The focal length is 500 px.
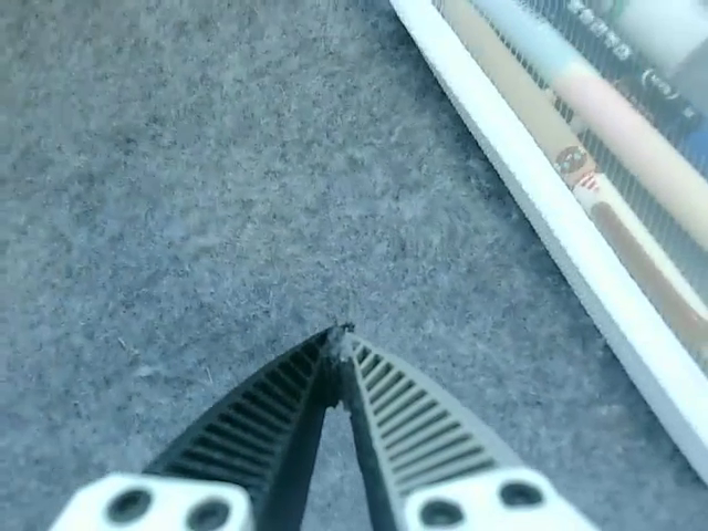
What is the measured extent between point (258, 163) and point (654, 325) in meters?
0.138

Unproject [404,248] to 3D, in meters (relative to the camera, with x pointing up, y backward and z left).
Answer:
(0.008, -0.165, -0.016)

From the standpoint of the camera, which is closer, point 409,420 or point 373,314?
point 409,420

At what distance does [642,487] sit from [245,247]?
0.471ft

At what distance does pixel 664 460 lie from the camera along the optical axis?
14.2 centimetres

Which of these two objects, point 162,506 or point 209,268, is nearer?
point 162,506

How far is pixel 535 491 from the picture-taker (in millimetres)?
77

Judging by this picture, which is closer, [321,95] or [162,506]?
[162,506]

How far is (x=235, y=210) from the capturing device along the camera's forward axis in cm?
17.8

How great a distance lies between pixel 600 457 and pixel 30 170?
227 millimetres

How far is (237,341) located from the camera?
0.170 m

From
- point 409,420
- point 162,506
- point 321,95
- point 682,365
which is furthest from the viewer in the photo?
point 321,95

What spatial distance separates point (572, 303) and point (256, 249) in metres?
0.105

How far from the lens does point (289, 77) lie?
18.2 cm

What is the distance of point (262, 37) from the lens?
0.612 ft

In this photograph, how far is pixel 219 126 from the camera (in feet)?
0.604

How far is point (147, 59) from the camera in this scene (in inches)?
7.67

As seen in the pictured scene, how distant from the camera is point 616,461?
14.4cm

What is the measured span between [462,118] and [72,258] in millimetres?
152

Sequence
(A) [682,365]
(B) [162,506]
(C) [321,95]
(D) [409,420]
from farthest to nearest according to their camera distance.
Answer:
(C) [321,95]
(A) [682,365]
(D) [409,420]
(B) [162,506]

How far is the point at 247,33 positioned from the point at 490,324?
0.138 m

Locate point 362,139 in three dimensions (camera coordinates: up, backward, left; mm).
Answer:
(46, -173, -2)

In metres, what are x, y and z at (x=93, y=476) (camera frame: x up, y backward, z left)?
(-0.071, -0.173, 0.091)
